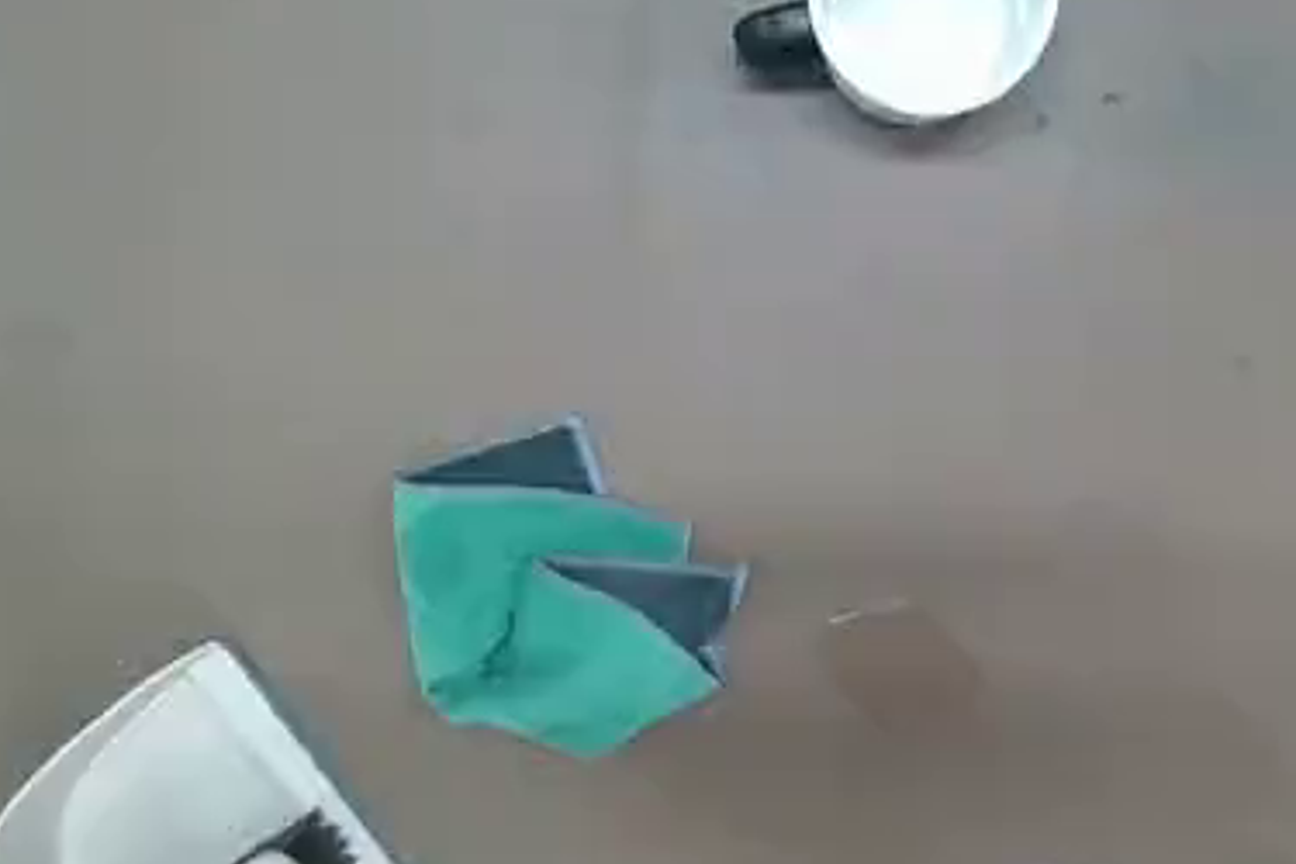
A straight line from the dustpan at pixel (167, 848) to the cloth at pixel (537, 609) would be 22.6 cm long.
The real-world width of the cloth is close to 13.9 cm.
The dustpan sits 65.2 cm from the camera.
